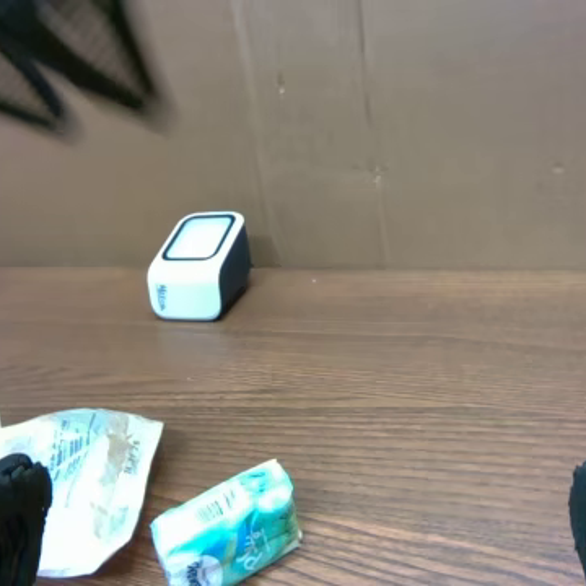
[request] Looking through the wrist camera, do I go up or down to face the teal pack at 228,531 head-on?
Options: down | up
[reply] down
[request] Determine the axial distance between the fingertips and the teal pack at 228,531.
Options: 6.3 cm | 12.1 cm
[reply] 12.1 cm
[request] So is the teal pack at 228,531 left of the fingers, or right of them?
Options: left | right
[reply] left
